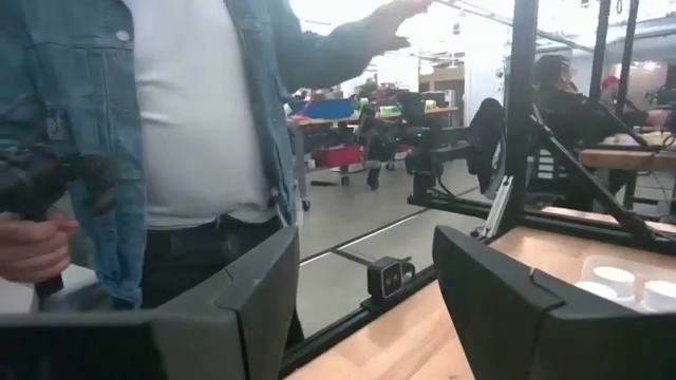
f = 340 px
> What's the z-distance of the denim jacket at (266, 116) from the camera? A rough figure will do. Write numbers in words.
five hundred six millimetres
> What's the z-distance of point (528, 244) from the camera? A rough figure will do. Write numbers in words.
six hundred forty-six millimetres
> What's the z-distance of point (401, 246) from the camera? A rough figure will do. Write numbers in words.
two thousand four hundred one millimetres
> What's the z-distance of point (265, 333) from the camera? A rough figure will do. Write numbers in words.
seventy millimetres
> What's the z-distance of point (524, 157) from the camera? A rough figure will do. Write numbers in words.
seven hundred fifteen millimetres
